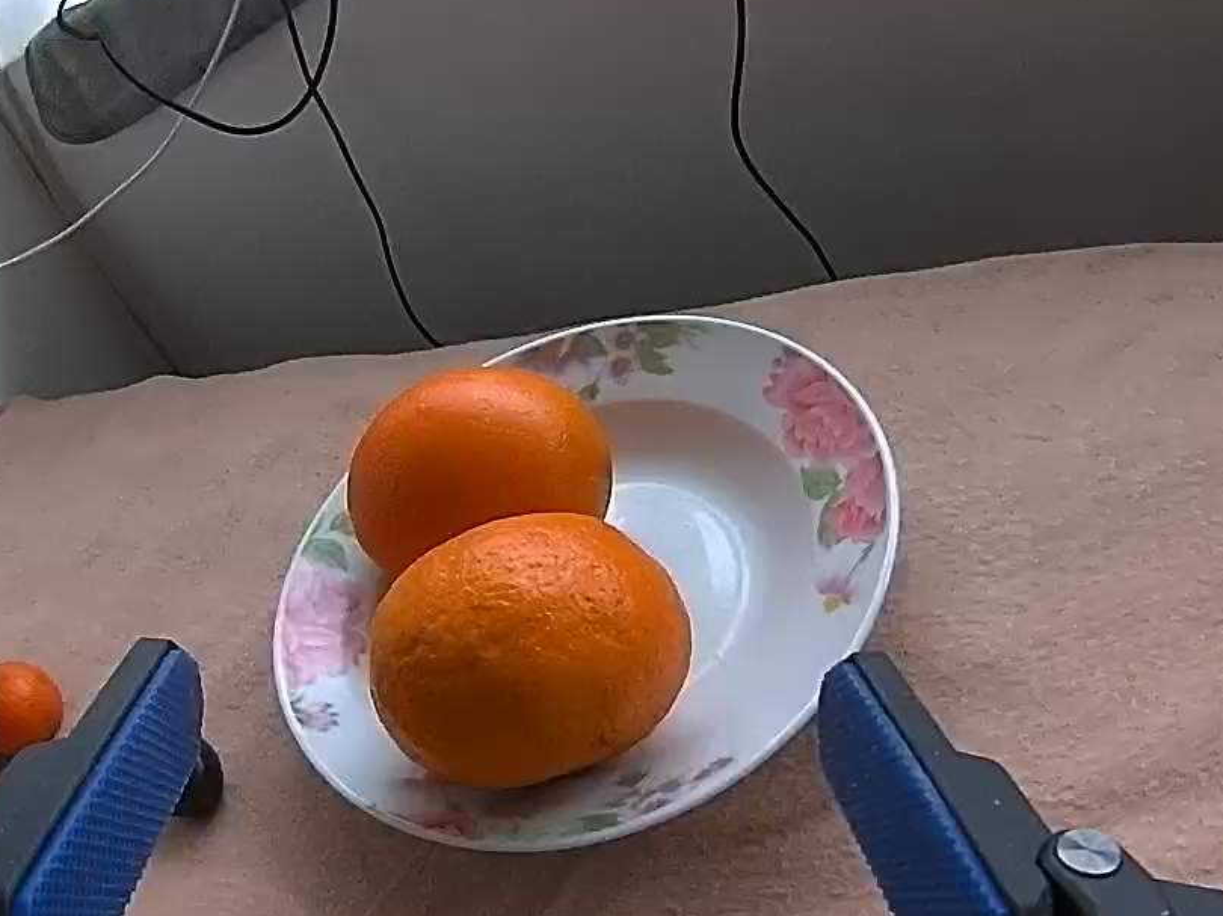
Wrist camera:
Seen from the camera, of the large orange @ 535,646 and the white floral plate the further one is the white floral plate.
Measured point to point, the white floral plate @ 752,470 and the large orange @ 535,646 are 11.2 centimetres apart.
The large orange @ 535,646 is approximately 6.7 centimetres in width.
